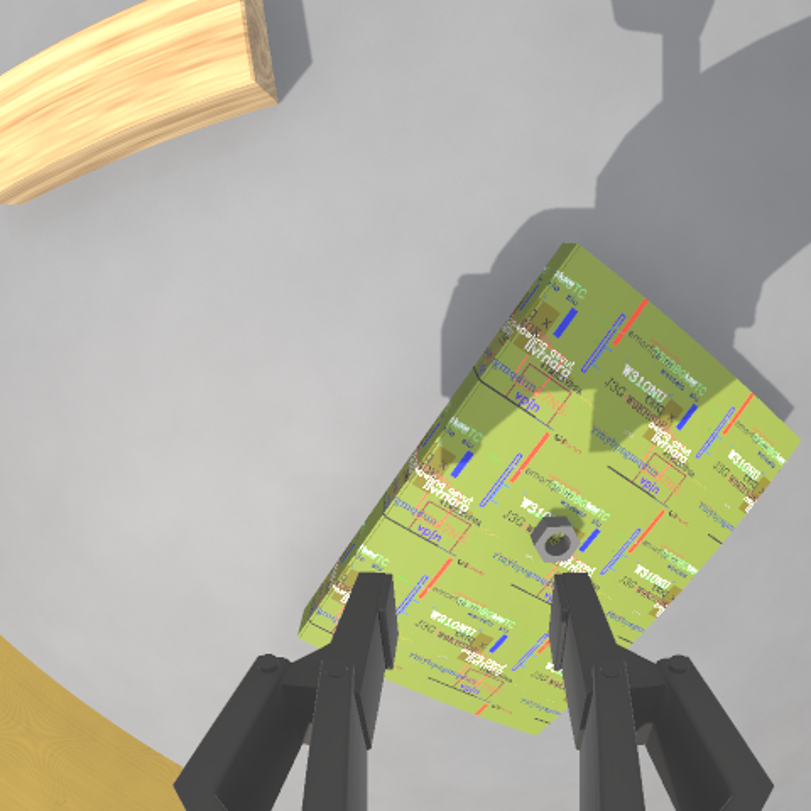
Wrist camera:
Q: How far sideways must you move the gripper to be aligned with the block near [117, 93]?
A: My estimate is 117 millimetres to the left.
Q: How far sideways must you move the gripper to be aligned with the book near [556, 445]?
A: My estimate is 31 millimetres to the right.
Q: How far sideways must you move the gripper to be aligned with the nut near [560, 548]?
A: My estimate is 34 millimetres to the right.
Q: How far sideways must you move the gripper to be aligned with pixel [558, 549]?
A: My estimate is 33 millimetres to the right.
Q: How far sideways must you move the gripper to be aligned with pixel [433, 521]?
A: My estimate is 15 millimetres to the left.
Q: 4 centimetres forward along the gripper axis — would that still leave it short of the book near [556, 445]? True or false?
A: True.
